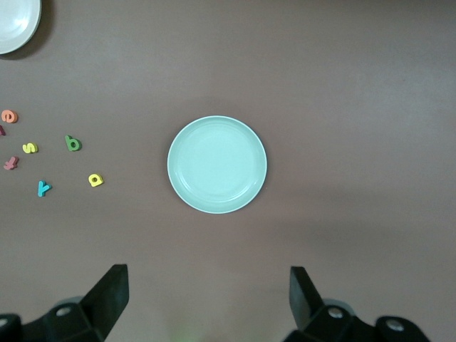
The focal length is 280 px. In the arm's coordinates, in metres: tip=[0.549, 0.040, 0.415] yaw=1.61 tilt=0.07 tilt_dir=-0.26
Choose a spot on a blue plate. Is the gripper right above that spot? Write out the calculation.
Blue plate: pixel (217, 163)
Where the gripper would land: (226, 165)
Offset right in the image ≈ -0.018 m
Offset up in the image ≈ 0.004 m
Image right, in the arm's axes = (cos(yaw), sin(yaw)) = (cos(1.61), sin(1.61)) = (-0.039, 0.999)
Image up, in the arm's axes = (-sin(yaw), cos(yaw)) = (-0.999, -0.039)
Move = offset right * image right + offset up * image up = -0.018 * (-0.039, 0.999) + 0.004 * (-0.999, -0.039) = (-0.003, -0.018) m
Goal = tip + move = (0.549, 0.040) + (-0.003, -0.018) = (0.546, 0.022) m
Length of the move = sqrt((-0.003)^2 + (-0.018)^2) = 0.018 m
Lined up (within 0.02 m)? 0.018 < 0.02, so yes
